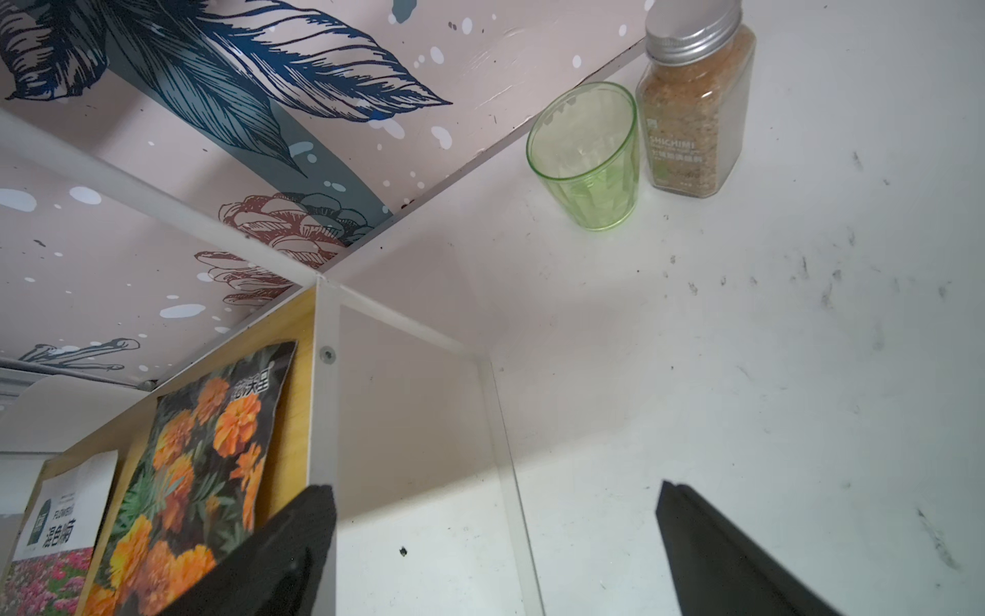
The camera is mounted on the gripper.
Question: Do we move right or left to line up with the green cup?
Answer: Right

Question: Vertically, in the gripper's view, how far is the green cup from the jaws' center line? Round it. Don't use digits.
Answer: Up: six centimetres

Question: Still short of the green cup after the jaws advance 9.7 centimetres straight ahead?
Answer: Yep

